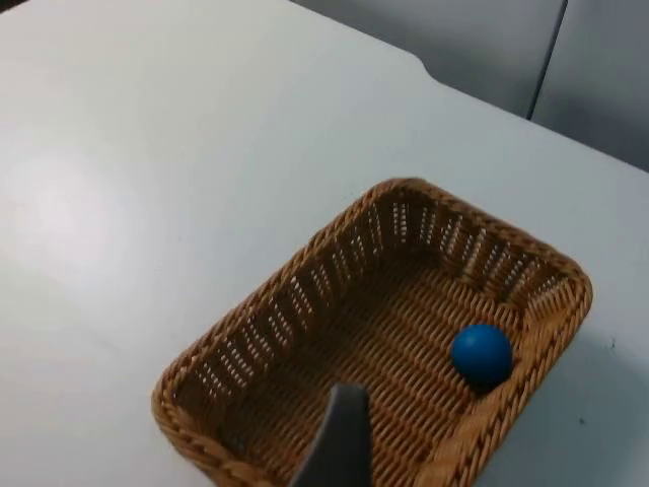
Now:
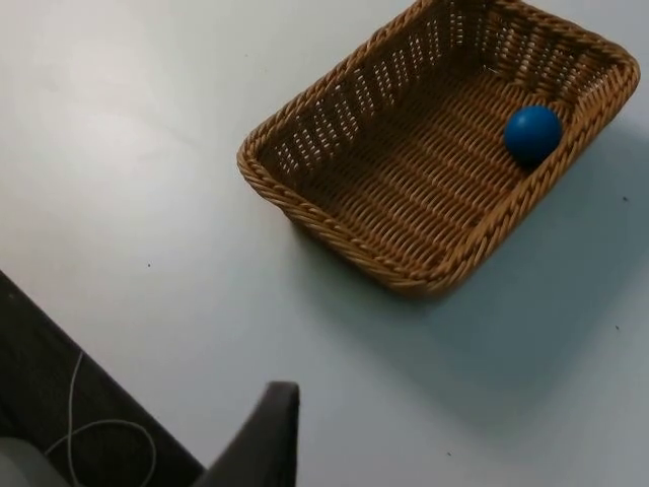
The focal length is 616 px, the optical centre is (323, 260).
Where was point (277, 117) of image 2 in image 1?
[202, 343]
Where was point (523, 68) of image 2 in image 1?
[470, 265]
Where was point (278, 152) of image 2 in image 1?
[202, 380]
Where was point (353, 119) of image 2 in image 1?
[289, 328]
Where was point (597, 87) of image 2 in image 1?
[548, 296]
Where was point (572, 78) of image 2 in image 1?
[521, 282]
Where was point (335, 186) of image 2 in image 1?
[268, 409]
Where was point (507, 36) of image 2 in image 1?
[452, 233]
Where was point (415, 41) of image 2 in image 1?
[356, 238]
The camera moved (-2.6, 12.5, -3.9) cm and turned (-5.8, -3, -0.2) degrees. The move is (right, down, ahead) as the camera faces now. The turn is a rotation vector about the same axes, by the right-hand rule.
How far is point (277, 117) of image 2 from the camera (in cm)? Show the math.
In image 1: (202, 343)
Lens distortion: small
With the camera's turn undone = (202, 343) rotated by (5.8, 3, 0.2) degrees = (236, 279)
Parallax in y = 279 - 117 = 162 px
Pixels from centre = 279 - 260 = 19 px
Depth = (focal length * move down - pixels from centre * move ahead) / parallax = (616 * 12.5 - 19 * (-3.9)) / 162 = (7700 - (-74.1)) / 162 = 7774.1 / 162 = 48.0 cm
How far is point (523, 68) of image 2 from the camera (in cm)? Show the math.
In image 1: (470, 265)
Lens distortion: small
With the camera's turn undone = (470, 265) rotated by (5.8, 3, 0.2) degrees = (505, 203)
Parallax in y = 203 - 68 = 135 px
Pixels from centre = 203 - 260 = -57 px
Depth = (focal length * move down - pixels from centre * move ahead) / parallax = (616 * 12.5 - (-57) * (-3.9)) / 135 = (7700 - 222.3) / 135 = 7477.7 / 135 = 55.4 cm
